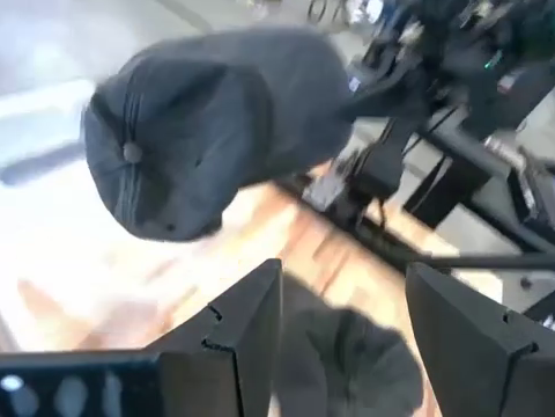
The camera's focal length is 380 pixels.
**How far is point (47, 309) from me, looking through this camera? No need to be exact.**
The depth is 17 inches.

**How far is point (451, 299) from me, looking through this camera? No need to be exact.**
The depth is 3 inches.

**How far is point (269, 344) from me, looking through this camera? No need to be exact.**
The depth is 3 inches.

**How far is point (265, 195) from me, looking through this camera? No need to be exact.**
The depth is 29 inches.

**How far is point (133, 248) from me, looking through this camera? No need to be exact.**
The depth is 21 inches.

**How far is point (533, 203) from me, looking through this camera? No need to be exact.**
The depth is 33 inches.

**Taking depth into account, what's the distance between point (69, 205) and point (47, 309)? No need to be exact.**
Straight line: 6 inches.

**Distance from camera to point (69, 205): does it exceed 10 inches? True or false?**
True

